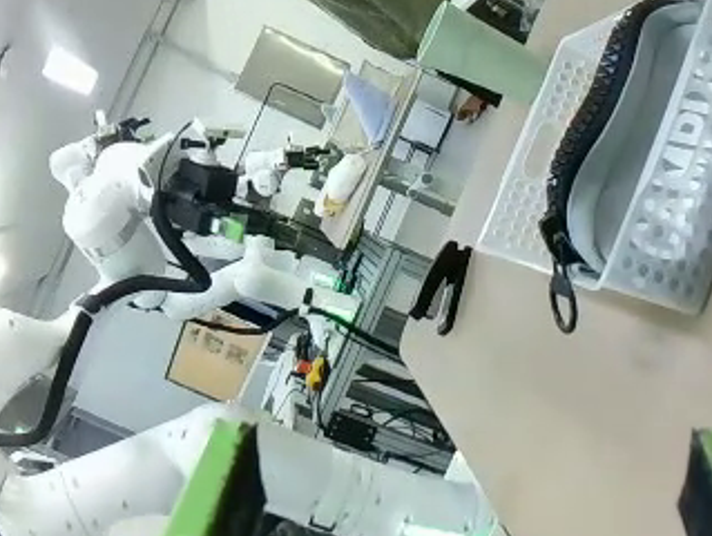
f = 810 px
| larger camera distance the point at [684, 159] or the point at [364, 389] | The point at [364, 389]. |
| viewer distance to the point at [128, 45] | 4.80 m. |
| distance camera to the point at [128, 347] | 4.72 m. |
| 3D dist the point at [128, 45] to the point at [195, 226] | 4.19 m. |
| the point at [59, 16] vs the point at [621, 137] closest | The point at [621, 137]. |
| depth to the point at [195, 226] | 1.02 m. |
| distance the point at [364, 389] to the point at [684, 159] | 2.15 m. |
